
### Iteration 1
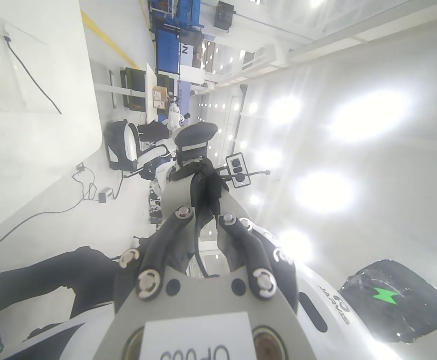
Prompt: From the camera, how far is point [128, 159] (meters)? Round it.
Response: It's 2.0 m away.

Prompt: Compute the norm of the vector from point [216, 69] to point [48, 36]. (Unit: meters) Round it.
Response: The distance is about 7.0 m.

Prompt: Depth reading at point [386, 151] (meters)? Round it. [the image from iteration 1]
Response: Around 3.0 m.

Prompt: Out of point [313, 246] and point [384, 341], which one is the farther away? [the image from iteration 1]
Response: It would be point [313, 246].


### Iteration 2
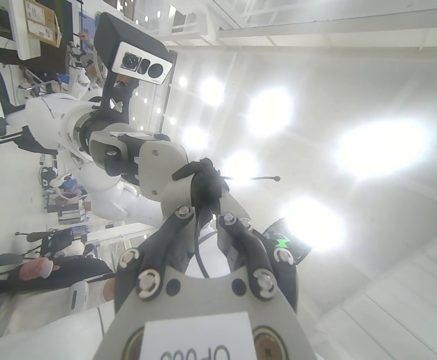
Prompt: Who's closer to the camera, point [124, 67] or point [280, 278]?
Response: That would be point [280, 278].


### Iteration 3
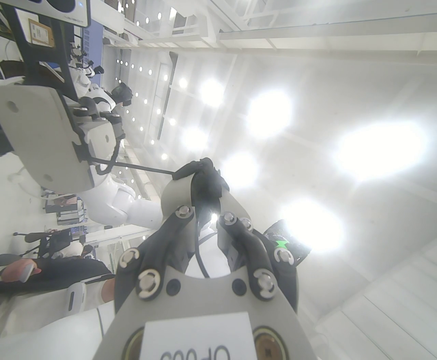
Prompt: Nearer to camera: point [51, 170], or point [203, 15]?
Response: Point [51, 170] is closest.


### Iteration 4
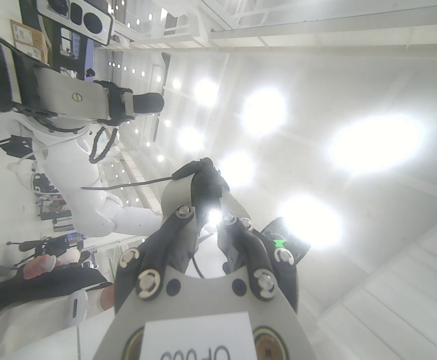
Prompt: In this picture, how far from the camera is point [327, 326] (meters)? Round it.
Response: Roughly 4.2 m.

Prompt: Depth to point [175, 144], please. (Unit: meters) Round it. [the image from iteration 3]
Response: I'd estimate 5.6 m.

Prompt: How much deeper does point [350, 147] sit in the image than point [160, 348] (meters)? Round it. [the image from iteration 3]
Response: 3.6 m.

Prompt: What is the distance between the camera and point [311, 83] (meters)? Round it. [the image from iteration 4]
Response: Around 3.8 m.

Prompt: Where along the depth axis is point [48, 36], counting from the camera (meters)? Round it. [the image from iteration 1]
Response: Roughly 0.3 m from the viewpoint.

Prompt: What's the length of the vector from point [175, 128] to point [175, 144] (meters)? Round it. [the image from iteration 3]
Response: Estimated: 0.6 m.

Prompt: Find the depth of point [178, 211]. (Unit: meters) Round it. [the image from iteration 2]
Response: About 0.1 m from the camera.

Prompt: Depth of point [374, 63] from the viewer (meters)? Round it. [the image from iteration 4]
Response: Close to 3.3 m.

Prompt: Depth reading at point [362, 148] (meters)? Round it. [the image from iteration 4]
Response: About 3.6 m from the camera.

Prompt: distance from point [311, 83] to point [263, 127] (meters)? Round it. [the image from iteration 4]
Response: Looks like 1.5 m.

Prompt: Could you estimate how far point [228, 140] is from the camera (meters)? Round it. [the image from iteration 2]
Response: It's about 4.7 m away.

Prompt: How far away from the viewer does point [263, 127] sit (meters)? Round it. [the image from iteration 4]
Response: Depth: 4.3 m.

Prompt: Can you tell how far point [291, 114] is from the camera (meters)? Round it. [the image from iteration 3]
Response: 4.1 m or so.

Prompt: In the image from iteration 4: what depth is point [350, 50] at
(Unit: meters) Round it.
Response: About 3.5 m.

